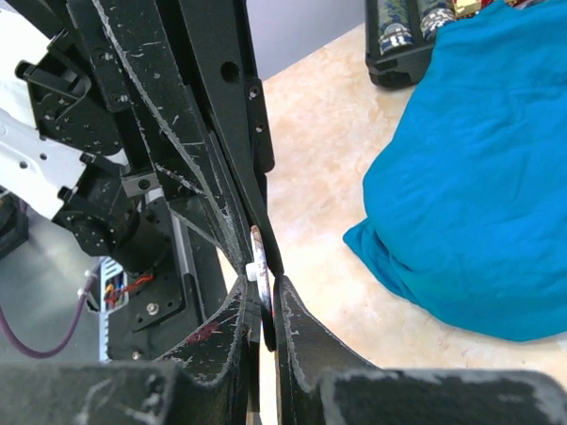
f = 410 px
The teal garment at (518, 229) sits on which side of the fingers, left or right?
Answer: From what I can see, right.
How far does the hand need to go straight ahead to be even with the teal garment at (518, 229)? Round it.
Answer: Estimated 13 centimeters.
